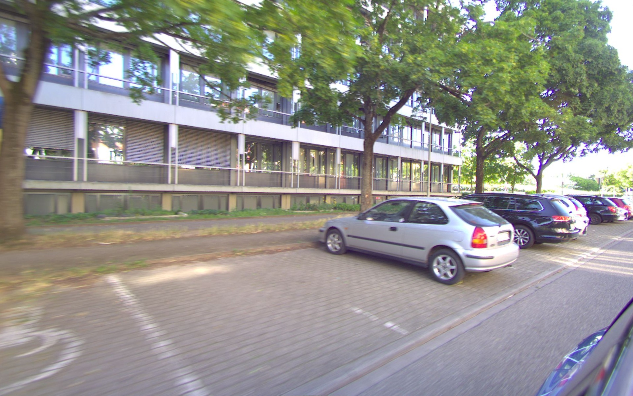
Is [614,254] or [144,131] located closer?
[614,254]

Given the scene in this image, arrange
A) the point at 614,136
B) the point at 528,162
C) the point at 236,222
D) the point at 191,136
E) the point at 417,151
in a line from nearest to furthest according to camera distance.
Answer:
the point at 236,222
the point at 191,136
the point at 614,136
the point at 417,151
the point at 528,162

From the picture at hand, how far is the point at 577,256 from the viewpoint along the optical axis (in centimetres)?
799

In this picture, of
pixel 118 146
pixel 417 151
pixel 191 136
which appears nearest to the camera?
pixel 118 146

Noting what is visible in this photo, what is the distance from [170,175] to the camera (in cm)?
1724

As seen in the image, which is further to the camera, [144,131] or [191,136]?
[191,136]

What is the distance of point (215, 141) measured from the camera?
1878cm

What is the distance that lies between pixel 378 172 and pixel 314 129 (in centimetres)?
899

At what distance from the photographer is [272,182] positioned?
2142 cm

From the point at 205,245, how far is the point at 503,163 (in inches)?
1493

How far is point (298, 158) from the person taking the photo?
2125 centimetres

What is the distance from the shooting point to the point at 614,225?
1615cm

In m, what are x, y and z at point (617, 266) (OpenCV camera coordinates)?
(6.50, 1.48, 6.97)

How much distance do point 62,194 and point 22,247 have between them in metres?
9.94

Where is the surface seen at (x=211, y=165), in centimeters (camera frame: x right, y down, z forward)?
(-537, -146, 1748)

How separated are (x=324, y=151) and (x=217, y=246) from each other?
1820cm

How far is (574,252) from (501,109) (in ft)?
13.6

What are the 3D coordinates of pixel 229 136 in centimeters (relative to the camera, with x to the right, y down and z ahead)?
(-488, -330, 1934)

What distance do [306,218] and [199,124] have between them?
8.03 m

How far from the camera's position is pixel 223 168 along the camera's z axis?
1915 cm

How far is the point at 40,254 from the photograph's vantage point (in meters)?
5.72

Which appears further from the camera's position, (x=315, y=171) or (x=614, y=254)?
(x=315, y=171)

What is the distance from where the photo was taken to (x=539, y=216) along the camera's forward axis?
8714mm
